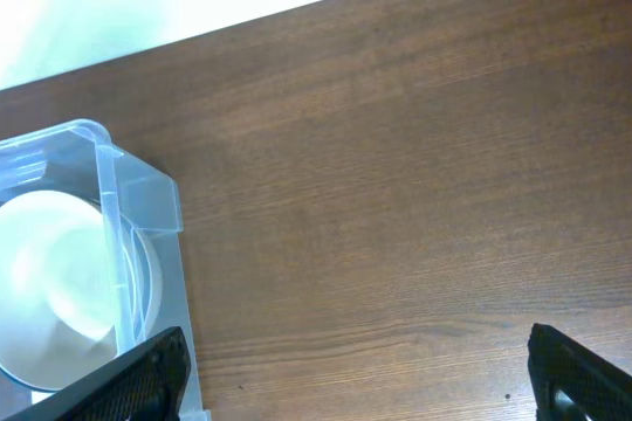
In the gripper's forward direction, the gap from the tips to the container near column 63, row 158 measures 292 millimetres.
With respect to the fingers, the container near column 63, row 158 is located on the left.
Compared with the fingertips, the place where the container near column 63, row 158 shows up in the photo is higher.
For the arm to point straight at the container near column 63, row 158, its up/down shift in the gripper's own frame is 40 millimetres down.
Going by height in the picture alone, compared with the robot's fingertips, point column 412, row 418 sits lower.
